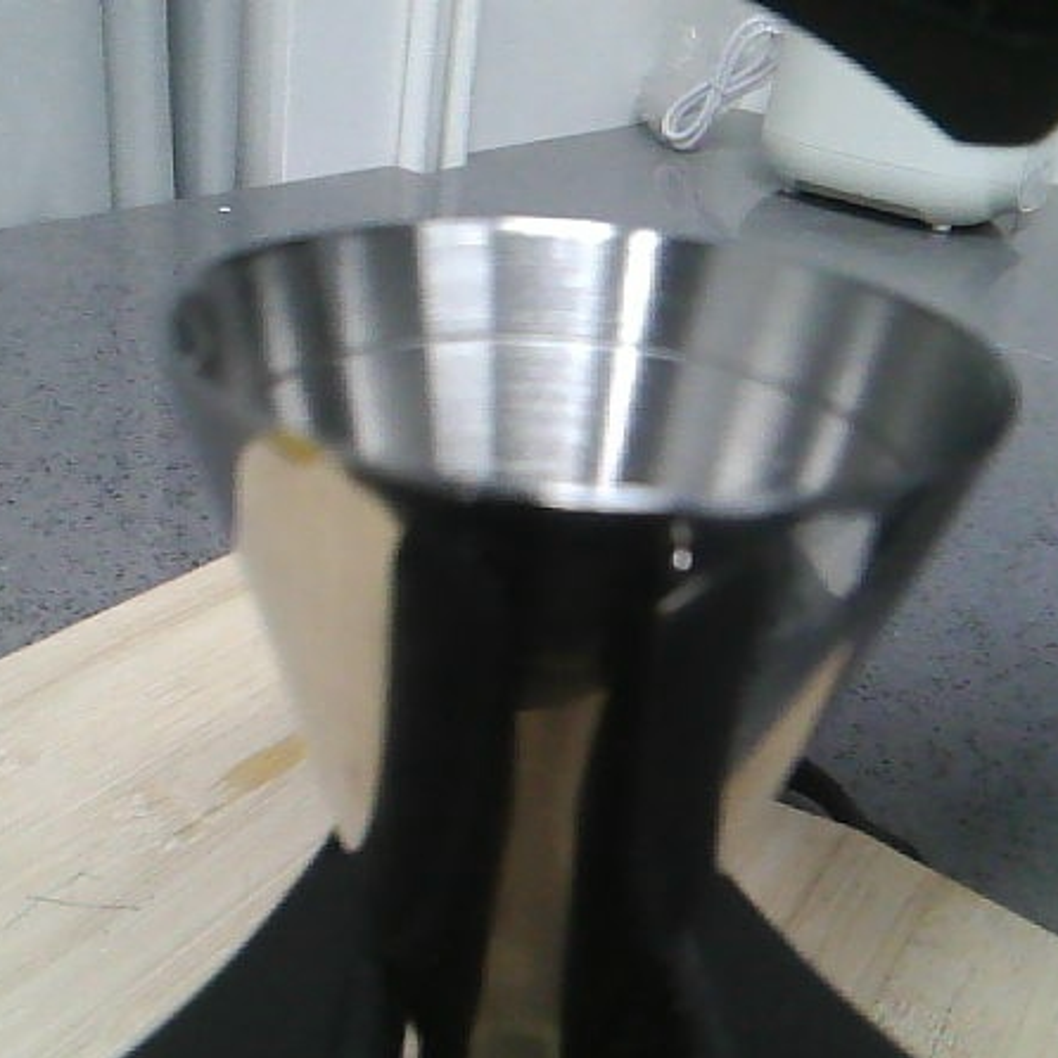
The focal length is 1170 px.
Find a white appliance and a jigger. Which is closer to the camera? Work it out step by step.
White appliance: at (843, 141), depth ≈ 86.3 cm
Jigger: at (527, 606), depth ≈ 4.9 cm
Depths: 4.9 < 86.3
Closer: jigger
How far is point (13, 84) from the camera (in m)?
0.582
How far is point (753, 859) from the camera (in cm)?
25.1
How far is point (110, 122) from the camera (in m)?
0.633
